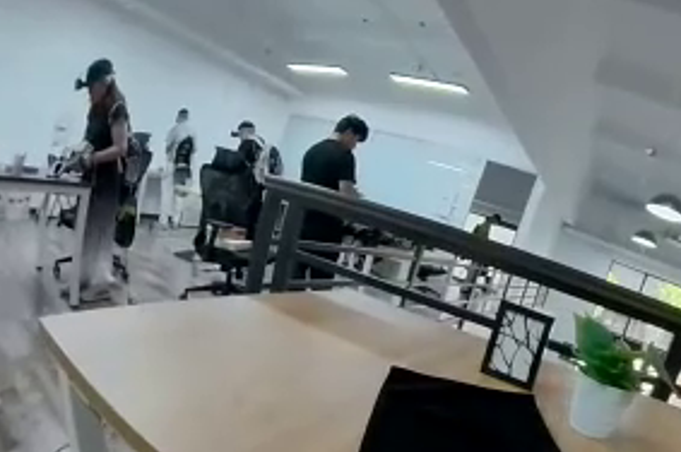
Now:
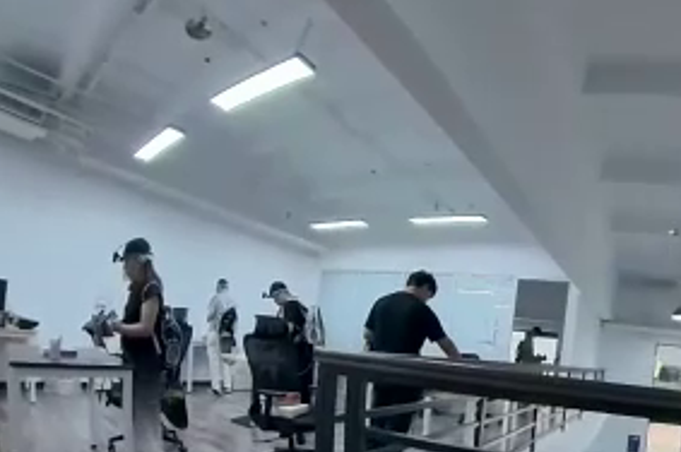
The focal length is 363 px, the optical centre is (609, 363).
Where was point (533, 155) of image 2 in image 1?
[521, 38]
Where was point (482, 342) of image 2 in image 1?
[437, 217]
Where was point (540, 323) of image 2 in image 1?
[500, 211]
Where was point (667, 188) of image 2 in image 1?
[657, 108]
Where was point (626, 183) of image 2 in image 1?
[618, 92]
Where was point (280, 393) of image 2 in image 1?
[226, 225]
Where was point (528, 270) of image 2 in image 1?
[498, 154]
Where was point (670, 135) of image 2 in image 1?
[672, 57]
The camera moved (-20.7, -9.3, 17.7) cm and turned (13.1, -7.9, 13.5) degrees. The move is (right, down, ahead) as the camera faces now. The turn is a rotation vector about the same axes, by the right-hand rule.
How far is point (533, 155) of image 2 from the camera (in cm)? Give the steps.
In image 1: (521, 38)
Lens distortion: too large to triangulate
Depth ≈ 232.3 cm
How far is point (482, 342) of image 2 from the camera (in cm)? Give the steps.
In image 1: (437, 217)
Lens distortion: too large to triangulate
Depth ≈ 519.5 cm
